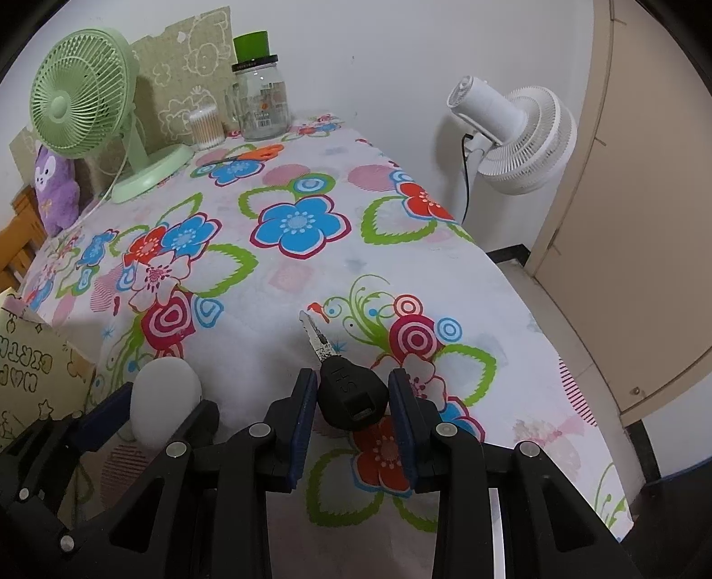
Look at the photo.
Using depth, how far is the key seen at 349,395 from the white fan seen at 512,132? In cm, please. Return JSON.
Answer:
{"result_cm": 59.0}
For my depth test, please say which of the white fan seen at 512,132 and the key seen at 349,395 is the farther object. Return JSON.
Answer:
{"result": "white fan"}
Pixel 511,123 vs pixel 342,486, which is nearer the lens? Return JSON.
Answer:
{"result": "pixel 342,486"}
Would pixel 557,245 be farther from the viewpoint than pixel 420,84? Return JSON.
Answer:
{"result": true}
